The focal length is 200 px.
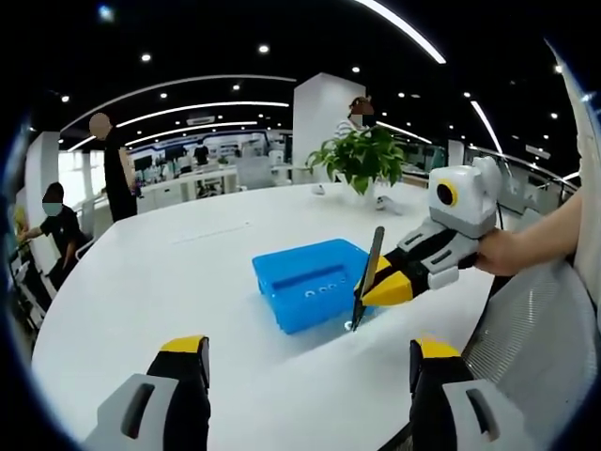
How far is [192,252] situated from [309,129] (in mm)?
3085

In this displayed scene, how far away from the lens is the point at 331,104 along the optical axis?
2.483 m

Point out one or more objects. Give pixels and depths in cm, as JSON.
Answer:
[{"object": "potted plant", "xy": [362, 155], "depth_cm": 62.6}]

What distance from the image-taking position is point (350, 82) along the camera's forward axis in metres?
2.446

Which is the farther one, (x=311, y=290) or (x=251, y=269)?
(x=251, y=269)

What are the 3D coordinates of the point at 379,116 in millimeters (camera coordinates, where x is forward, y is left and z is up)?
(3871, -1649, 3125)

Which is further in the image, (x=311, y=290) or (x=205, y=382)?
(x=311, y=290)

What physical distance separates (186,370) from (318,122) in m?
3.194

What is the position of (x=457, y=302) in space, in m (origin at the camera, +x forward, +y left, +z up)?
(0.262, -0.250, -0.099)

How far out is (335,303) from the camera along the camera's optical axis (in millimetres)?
239

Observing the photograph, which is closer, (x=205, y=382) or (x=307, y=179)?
(x=205, y=382)

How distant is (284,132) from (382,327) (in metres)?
5.181

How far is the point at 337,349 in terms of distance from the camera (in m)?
0.205

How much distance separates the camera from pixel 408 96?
2.777 meters

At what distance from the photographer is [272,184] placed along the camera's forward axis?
223.6 cm

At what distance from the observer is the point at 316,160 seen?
2.457 ft

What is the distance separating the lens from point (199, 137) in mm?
3927

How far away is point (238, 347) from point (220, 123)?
5.433 meters
